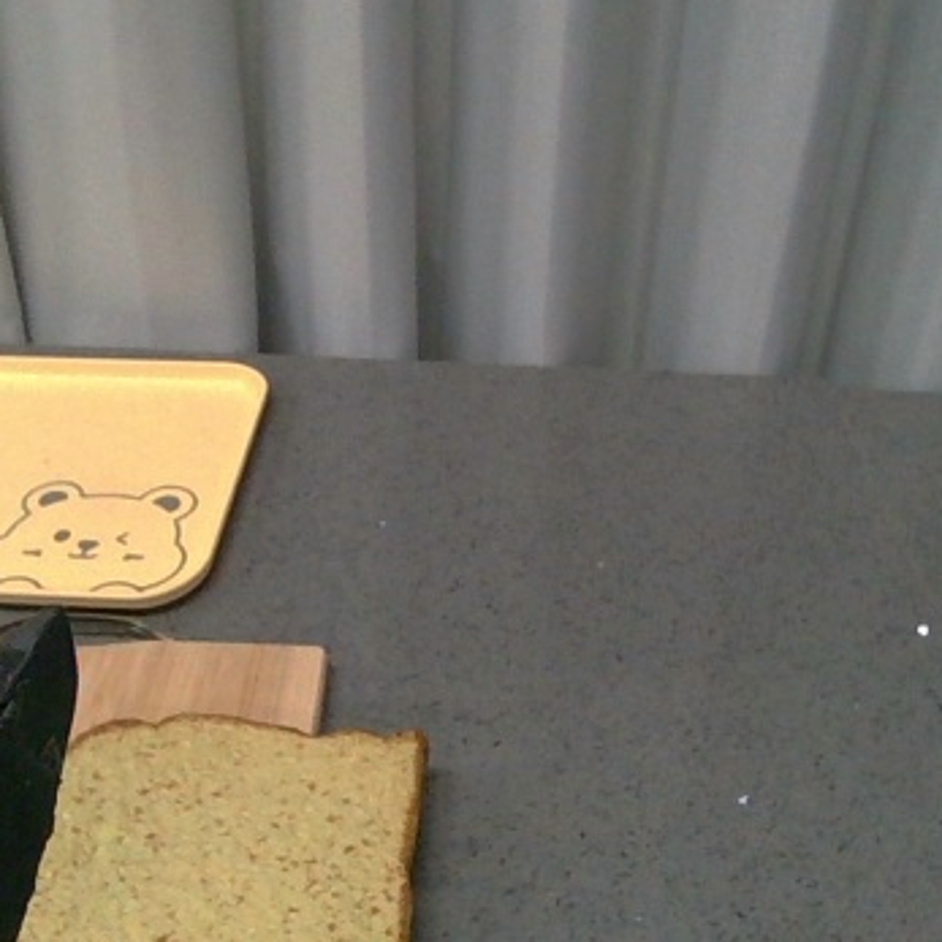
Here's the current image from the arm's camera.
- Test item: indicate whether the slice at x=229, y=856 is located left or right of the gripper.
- My answer: left.
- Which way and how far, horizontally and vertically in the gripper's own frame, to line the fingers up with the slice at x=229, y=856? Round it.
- It's 7 centimetres to the left and 25 centimetres down.
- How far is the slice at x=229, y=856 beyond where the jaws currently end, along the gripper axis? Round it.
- Still 16 centimetres.
